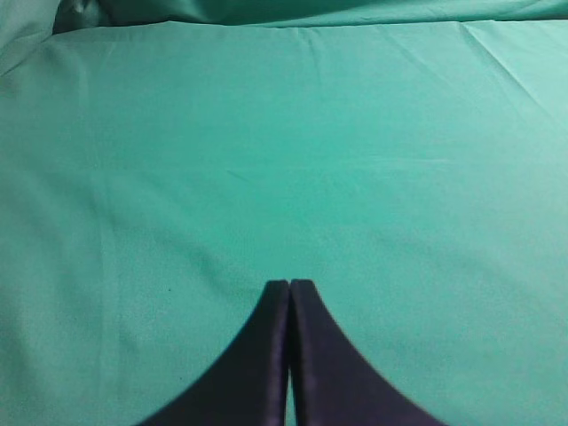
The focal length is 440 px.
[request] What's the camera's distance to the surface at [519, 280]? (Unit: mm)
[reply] 295 millimeters.
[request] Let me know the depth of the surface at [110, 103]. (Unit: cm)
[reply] 44.5 centimeters.
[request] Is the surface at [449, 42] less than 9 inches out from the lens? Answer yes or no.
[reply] No.
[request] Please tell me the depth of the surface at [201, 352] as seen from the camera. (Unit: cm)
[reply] 26.3 centimeters.
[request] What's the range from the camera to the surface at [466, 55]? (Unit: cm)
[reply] 51.9 centimeters.
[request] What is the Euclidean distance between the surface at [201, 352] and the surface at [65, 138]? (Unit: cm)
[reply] 25.2 centimeters.
